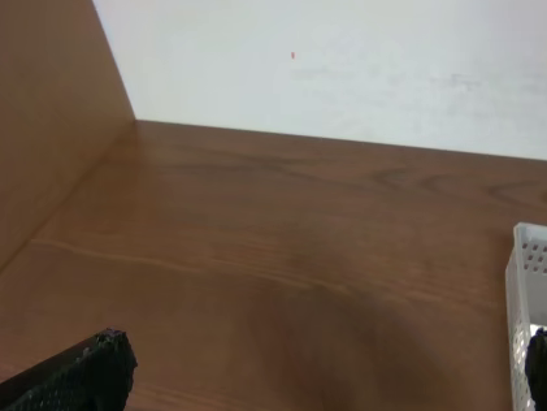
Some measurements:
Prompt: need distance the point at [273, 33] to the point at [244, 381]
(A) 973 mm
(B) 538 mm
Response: (B)

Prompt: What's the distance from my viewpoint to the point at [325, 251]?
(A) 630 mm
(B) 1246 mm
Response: (A)

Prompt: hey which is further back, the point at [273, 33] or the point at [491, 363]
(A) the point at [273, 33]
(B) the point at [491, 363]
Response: (A)

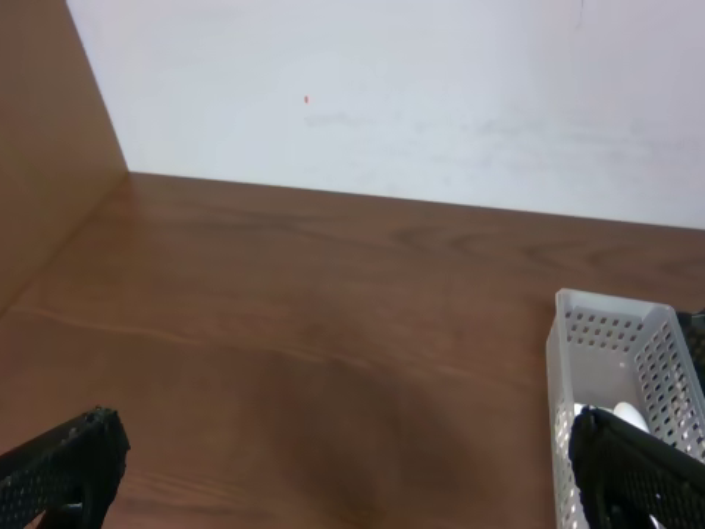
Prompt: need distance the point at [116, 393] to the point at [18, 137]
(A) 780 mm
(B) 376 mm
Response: (B)

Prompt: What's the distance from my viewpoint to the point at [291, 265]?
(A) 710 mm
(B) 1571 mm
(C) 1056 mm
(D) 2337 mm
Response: (A)

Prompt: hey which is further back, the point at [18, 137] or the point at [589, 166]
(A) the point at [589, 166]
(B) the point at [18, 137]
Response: (A)

